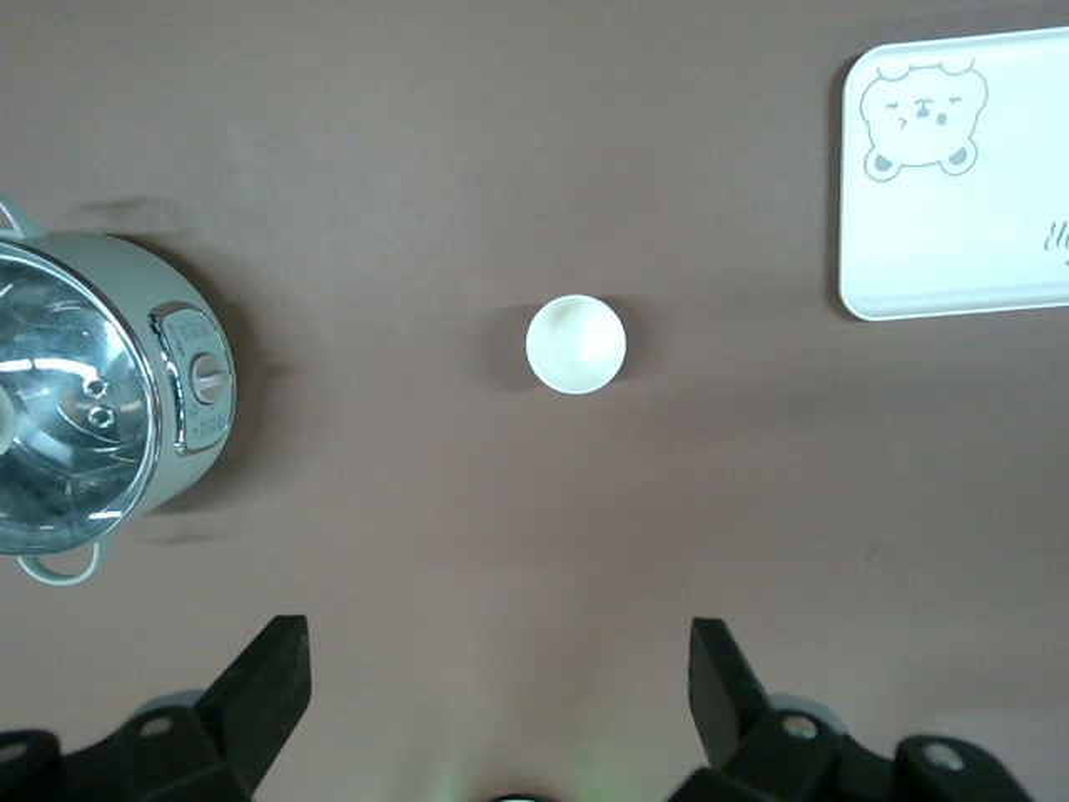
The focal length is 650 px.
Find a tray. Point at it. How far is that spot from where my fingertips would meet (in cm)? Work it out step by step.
Where the fingertips would meet: pixel (499, 653), depth ≈ 16.4 cm
Tray: pixel (956, 124), depth ≈ 53.3 cm
Forward = object depth − fingertip depth = 53.3 − 16.4 = 36.9 cm
Right of the fingertips ≈ 35.6 cm
Down from the fingertips ≈ -29.8 cm
Total distance = √(forward² + right² + down²) = √(36.9² + 35.6² + (-29.8)²) = 59.3 cm
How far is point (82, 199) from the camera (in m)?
0.567
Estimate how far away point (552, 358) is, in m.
0.528
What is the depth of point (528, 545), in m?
0.632
